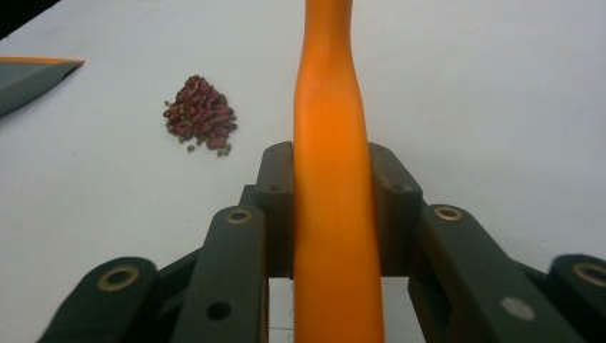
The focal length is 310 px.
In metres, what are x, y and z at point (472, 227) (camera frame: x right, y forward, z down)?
(0.037, 0.068, 0.012)

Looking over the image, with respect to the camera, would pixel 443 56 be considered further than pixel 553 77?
Yes

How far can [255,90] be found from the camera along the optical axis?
0.939 feet

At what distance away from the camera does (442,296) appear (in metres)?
0.067

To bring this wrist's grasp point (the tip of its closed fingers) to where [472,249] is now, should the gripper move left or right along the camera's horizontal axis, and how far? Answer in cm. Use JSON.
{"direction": "right", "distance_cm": 2.4}

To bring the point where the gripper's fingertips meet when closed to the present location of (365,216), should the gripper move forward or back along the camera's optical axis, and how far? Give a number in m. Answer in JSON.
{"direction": "back", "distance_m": 0.032}

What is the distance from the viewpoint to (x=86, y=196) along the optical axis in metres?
0.248

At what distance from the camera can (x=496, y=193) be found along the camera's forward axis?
0.182 meters

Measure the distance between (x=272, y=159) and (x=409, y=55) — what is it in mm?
229

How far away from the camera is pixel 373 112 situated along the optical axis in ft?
0.790

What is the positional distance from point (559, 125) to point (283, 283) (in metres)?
0.203

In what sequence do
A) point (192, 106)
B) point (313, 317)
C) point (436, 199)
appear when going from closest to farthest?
point (313, 317) → point (436, 199) → point (192, 106)

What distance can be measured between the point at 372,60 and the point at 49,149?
0.317 m

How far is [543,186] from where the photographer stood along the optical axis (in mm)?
179

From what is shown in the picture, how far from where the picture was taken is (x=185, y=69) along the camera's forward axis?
336 millimetres

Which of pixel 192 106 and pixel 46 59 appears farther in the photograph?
pixel 46 59

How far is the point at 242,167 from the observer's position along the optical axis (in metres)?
0.232

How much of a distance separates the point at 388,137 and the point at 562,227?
0.111 metres

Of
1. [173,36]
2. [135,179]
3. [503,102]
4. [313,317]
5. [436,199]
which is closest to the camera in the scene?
[313,317]

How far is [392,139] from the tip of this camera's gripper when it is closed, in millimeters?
125

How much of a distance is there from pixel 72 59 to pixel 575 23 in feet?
1.804

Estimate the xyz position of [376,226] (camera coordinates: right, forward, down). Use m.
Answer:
(0.020, 0.082, 0.015)

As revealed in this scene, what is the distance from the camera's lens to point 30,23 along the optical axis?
0.514 meters

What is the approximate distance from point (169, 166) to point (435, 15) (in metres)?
0.286

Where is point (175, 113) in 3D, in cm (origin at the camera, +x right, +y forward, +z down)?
(-11.7, 28.5, -5.3)

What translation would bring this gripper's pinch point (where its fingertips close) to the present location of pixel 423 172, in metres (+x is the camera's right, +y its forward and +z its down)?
(0.069, 0.088, -0.006)

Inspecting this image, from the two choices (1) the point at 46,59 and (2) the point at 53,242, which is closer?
(2) the point at 53,242
